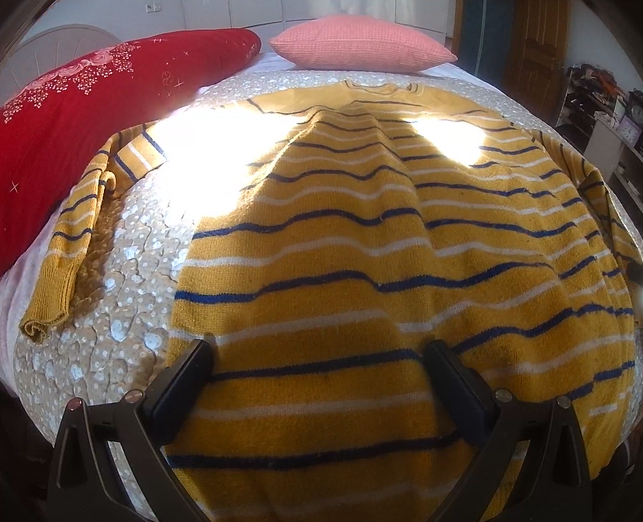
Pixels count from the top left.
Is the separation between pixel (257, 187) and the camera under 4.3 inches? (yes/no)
No

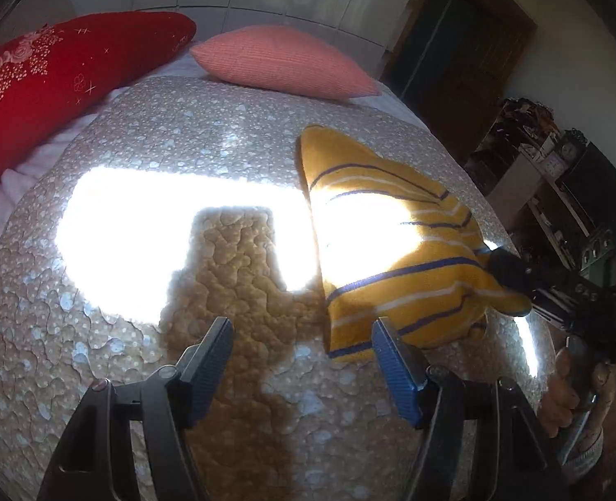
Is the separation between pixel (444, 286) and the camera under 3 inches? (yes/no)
No

